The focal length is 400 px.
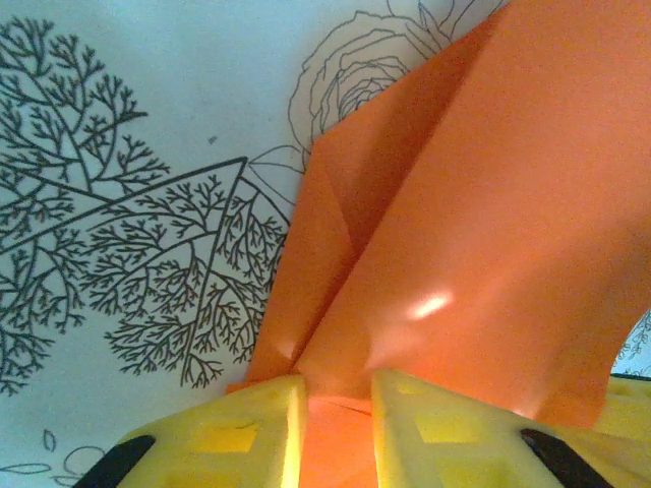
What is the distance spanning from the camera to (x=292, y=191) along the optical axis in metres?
0.078

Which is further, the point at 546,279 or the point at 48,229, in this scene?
the point at 546,279

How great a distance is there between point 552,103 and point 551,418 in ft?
0.302

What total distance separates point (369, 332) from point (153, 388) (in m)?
0.046

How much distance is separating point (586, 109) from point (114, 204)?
0.106 meters

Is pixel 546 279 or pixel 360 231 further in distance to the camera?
pixel 546 279

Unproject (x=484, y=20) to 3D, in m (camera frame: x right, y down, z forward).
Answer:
(0.032, -0.047, 0.082)

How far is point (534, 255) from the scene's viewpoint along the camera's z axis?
0.348 ft

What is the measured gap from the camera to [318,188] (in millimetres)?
79

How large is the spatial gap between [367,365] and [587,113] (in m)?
0.081

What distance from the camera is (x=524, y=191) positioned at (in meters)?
0.096

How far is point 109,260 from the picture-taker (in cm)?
6.9

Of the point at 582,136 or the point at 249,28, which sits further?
the point at 582,136

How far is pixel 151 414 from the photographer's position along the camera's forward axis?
0.081 m

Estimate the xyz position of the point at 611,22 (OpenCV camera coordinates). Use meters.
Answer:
(0.063, -0.049, 0.087)

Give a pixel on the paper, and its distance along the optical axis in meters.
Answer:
(458,203), 0.088 meters

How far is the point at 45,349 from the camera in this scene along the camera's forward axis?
0.228 feet

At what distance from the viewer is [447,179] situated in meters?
0.086
